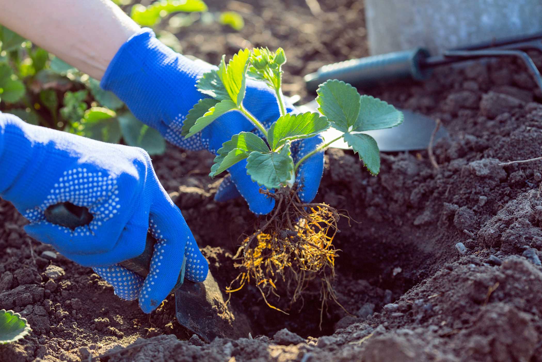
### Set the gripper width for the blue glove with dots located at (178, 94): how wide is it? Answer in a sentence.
The real-world width of the blue glove with dots located at (178, 94) is close to 0.085 m.

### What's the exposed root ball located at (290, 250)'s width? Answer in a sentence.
The estimated width of the exposed root ball located at (290, 250) is 0.094 m.

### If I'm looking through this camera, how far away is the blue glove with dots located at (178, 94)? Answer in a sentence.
Along the camera's viewing axis, the blue glove with dots located at (178, 94) is 0.606 m out.

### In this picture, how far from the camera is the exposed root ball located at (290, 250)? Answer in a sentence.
Looking through the camera, the exposed root ball located at (290, 250) is about 0.581 m away.

